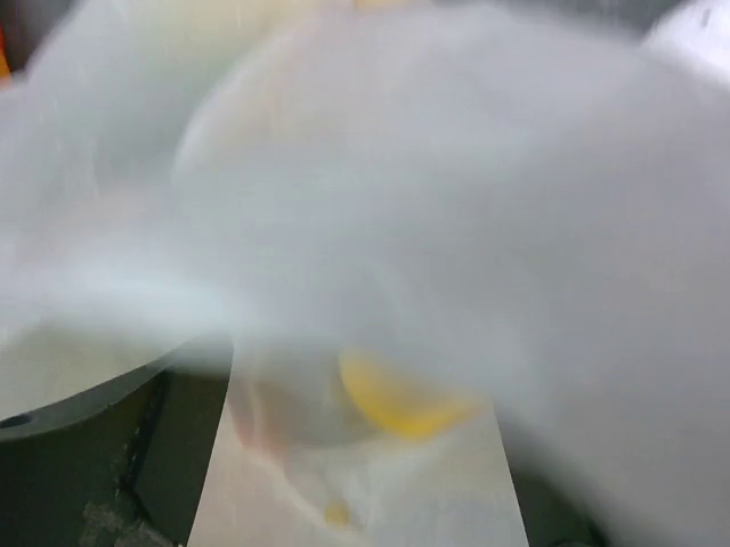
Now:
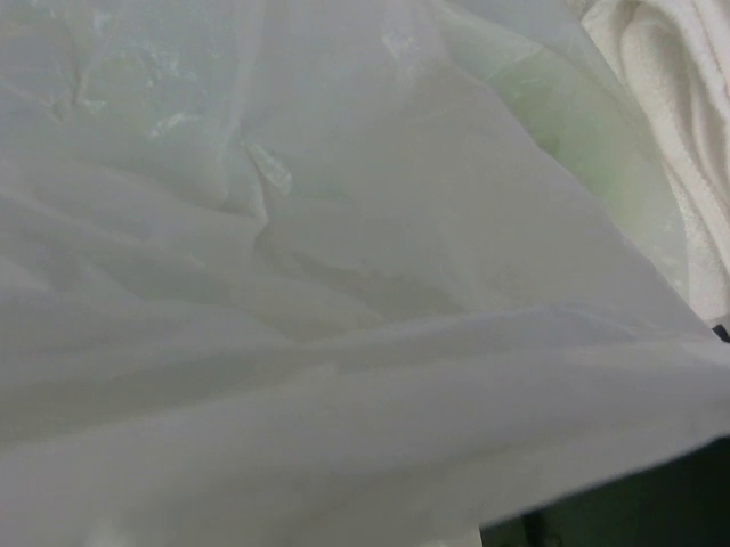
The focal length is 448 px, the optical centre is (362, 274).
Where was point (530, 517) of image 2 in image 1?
on the gripper
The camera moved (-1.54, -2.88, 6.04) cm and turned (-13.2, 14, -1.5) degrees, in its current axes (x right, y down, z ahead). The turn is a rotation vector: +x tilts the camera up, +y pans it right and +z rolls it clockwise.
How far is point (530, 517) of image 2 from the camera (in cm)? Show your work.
In image 1: it moves with the camera, so can't triangulate
Depth ≈ 8.4 cm
